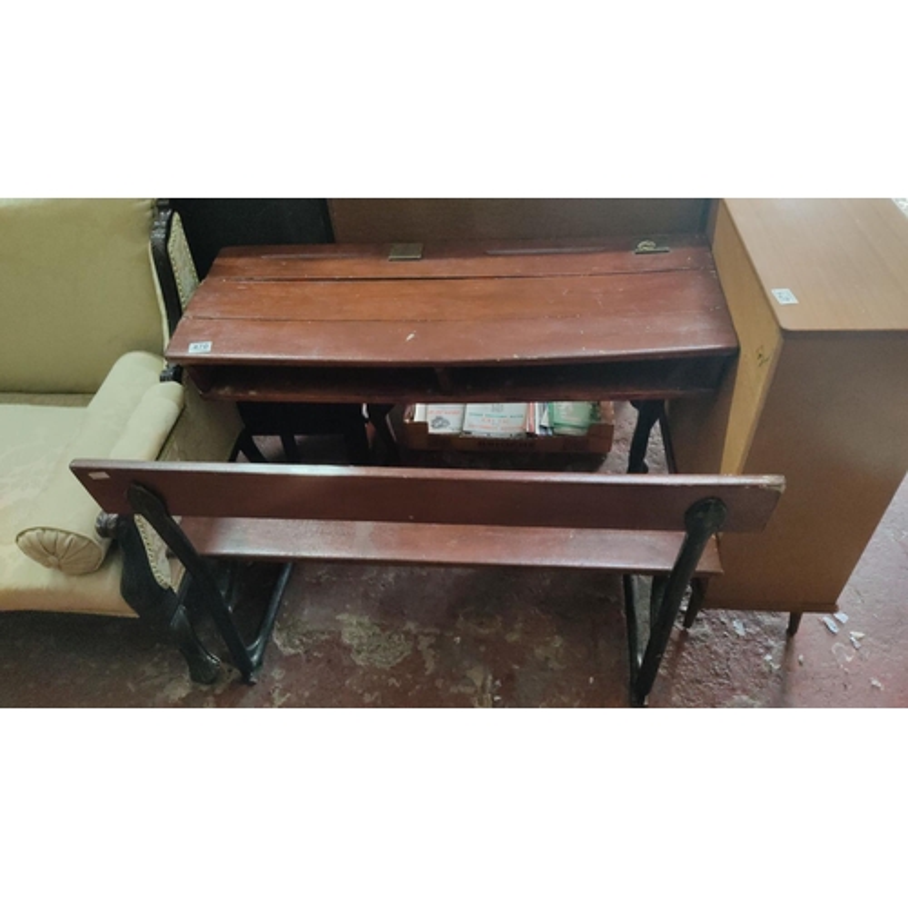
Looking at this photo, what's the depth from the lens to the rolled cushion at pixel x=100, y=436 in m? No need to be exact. 1.6
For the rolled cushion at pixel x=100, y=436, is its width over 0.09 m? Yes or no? Yes
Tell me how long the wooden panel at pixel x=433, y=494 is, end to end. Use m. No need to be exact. 1.0
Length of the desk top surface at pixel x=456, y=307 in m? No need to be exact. 1.0
